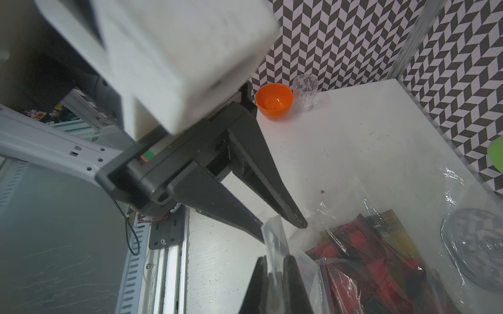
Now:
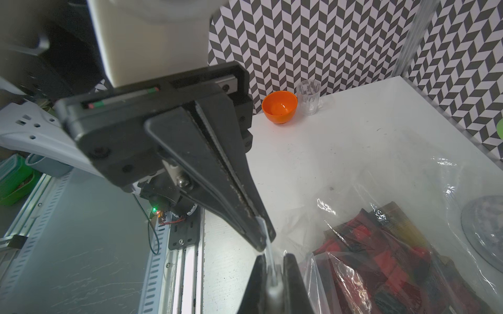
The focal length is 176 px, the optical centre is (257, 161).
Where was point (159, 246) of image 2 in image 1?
[139, 245]
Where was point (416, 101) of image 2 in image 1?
[409, 107]
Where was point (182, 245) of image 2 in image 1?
[164, 245]
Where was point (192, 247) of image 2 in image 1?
[176, 247]
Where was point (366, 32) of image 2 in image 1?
[368, 29]
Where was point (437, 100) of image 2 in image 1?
[428, 108]
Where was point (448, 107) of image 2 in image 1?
[437, 116]
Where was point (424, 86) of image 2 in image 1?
[417, 92]
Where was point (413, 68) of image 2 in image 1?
[408, 72]
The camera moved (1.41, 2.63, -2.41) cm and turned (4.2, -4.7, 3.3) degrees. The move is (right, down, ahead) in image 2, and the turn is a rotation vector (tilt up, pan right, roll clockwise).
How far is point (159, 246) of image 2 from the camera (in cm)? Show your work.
Same point in image 1: (139, 245)
Lens distortion: small
With the camera's turn undone = (139, 245) rotated by (-4.2, 4.7, -3.3) degrees = (160, 263)
Disparity in y = 263 - 246 = 17 px
Pixels from centre = 263 - 161 = 102 px
Depth = (focal length * move down - pixels from centre * move ahead) / disparity = (176 * 2.63 - 102 * (-2.41)) / 17 = (462.88 - (-245.82)) / 17 = 708.7 / 17 = 41.7 cm
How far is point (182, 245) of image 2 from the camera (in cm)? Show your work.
Same point in image 1: (164, 245)
Lens distortion: small
With the camera's turn undone = (164, 245) rotated by (-4.2, 4.7, -3.3) degrees = (184, 263)
Disparity in y = 263 - 245 = 18 px
Pixels from centre = 263 - 161 = 102 px
Depth = (focal length * move down - pixels from centre * move ahead) / disparity = (176 * 2.63 - 102 * (-2.41)) / 18 = (462.88 - (-245.82)) / 18 = 708.7 / 18 = 39.4 cm
